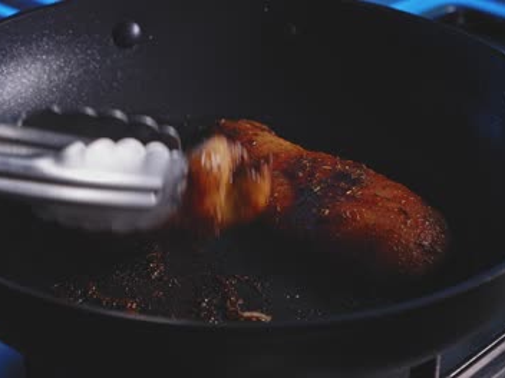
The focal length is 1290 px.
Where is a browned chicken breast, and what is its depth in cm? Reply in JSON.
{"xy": [316, 201], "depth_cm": 69.6}
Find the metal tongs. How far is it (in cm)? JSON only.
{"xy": [52, 162], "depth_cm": 53.9}
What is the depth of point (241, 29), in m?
0.781
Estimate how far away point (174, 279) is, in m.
0.683
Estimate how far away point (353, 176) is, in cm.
70.5
